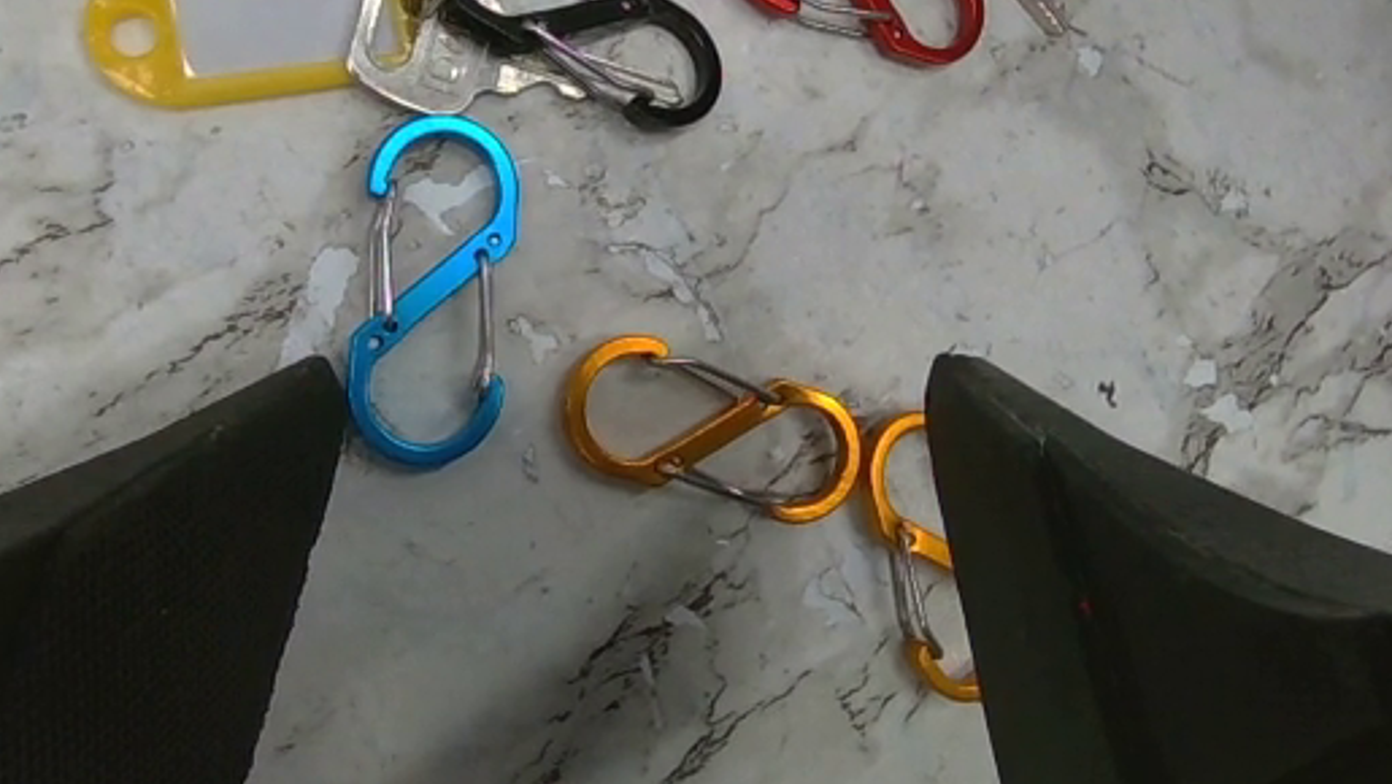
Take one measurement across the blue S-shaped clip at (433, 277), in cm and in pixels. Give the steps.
True size ≈ 5.2 cm
Edges: (419, 469), (446, 116)
Size in pixels = √((446 - 419)² + (469 - 116)²) = 354 px
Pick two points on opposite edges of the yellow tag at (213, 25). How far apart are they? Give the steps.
True size ≈ 3.7 cm
Edges: (84, 37), (356, 13)
Size in pixels = √((356 - 84)² + (37 - 13)²) = 273 px
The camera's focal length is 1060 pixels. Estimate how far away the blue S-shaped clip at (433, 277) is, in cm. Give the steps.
Depth = focal length × true size / size in pixels = 1060 × 5.2 / 354 = 15.6 cm
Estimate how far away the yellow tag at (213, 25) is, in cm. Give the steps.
Depth = focal length × true size / size in pixels = 1060 × 3.7 / 273 = 14.4 cm
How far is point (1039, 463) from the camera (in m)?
0.105
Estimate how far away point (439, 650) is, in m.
0.155
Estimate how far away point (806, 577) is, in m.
0.177
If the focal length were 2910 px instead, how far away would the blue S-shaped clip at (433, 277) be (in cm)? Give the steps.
Depth = focal length × true size / size in pixels = 2910 × 5.2 / 354 = 42.7 cm
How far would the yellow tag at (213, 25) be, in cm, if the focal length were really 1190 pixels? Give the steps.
Depth = focal length × true size / size in pixels = 1190 × 3.7 / 273 = 16.1 cm
